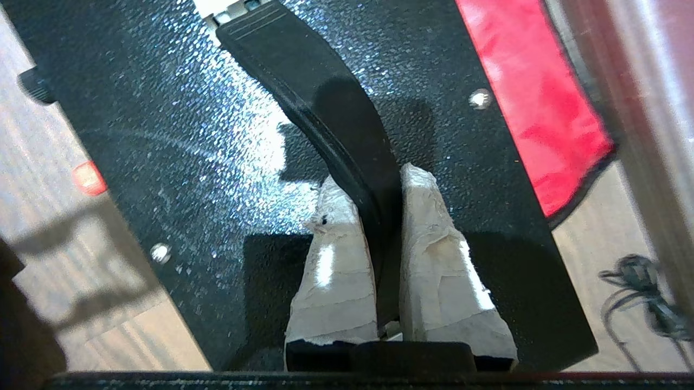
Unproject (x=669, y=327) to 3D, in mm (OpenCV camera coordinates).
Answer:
(373, 151, 401)

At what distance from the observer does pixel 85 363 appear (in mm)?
432

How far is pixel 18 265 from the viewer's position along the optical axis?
41.2cm

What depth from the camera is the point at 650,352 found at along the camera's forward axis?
16.32 inches

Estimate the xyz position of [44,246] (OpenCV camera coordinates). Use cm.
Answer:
(-35.7, 5.7, 40.6)

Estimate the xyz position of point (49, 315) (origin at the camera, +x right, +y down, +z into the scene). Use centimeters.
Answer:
(-36.5, 14.4, 42.2)

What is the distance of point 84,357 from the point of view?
16.94 inches

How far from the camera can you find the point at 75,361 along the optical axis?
0.432 metres

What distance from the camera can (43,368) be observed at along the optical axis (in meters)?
0.420

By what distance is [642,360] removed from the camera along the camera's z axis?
0.417 m

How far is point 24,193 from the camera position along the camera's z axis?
1.298 feet

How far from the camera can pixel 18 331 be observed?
0.418 m
